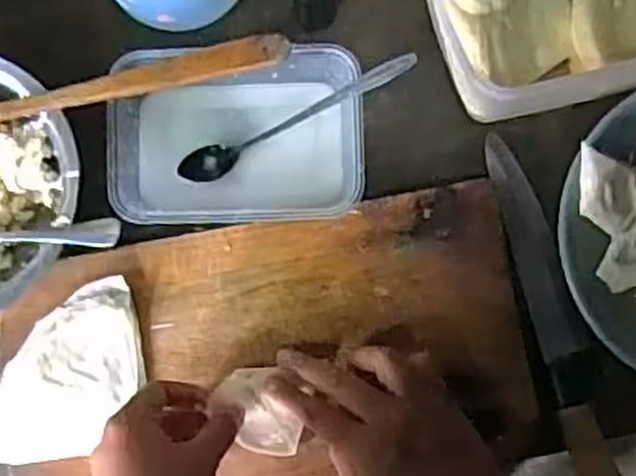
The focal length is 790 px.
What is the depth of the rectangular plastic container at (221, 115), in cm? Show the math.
Edge pixels: (106, 134), (363, 134)
True span parallel to the image plane ~ 17.9 cm
Span in the image = 363 - 106 = 257 px
Depth = focal length * true span / span in the image = 790 * 17.9 / 257 = 55.0 cm
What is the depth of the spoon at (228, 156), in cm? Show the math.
Edge pixels: (178, 175), (417, 63)
True span parallel to the image plane ~ 18.1 cm
Span in the image = sqrt((417 - 178)**2 + (175 - 63)**2) = 264 px
Depth = focal length * true span / span in the image = 790 * 18.1 / 264 = 54.2 cm
